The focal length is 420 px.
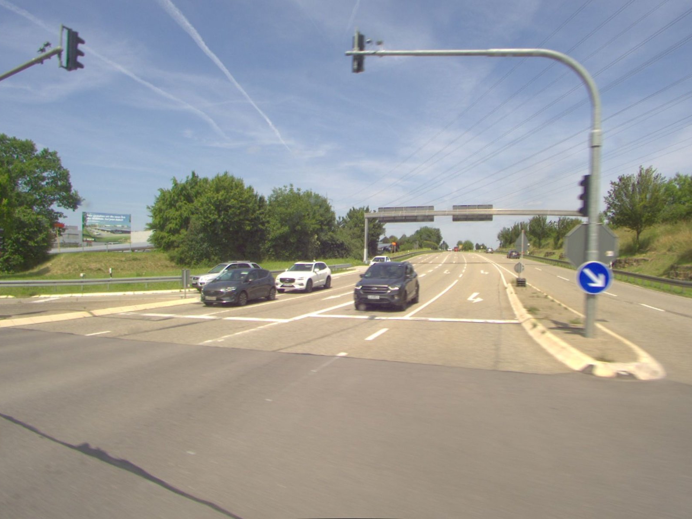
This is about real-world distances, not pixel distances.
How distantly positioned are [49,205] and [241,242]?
67.8 ft

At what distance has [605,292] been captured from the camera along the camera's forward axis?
26.1 feet

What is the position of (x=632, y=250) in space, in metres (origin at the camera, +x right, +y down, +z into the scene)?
(28.71, -0.89, 42.39)

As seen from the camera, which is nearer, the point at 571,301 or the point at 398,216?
the point at 571,301

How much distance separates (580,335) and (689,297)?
749 inches

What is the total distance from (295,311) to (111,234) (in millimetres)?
38633

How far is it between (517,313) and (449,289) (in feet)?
35.6

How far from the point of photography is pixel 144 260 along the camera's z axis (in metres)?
37.6

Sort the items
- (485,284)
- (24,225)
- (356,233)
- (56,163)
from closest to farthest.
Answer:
(485,284) < (24,225) < (56,163) < (356,233)

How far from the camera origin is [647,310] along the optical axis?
50.4 feet

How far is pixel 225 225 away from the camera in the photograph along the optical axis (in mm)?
41515

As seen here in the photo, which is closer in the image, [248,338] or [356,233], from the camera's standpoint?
[248,338]

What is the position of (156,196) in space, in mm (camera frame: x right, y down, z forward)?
(-20185, -6423, 45459)

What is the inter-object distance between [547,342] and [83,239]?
48.1m

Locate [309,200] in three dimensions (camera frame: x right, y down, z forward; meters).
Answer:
(-4.95, -7.70, 57.61)

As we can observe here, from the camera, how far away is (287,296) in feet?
69.4

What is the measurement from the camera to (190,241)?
1556 inches

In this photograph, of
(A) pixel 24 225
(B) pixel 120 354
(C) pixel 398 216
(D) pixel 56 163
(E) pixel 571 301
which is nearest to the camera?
(B) pixel 120 354

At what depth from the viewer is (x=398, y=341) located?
29.6 feet

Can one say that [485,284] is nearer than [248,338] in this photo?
No

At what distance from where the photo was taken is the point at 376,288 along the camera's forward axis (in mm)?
14452

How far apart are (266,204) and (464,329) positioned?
40296 millimetres

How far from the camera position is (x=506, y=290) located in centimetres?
2311
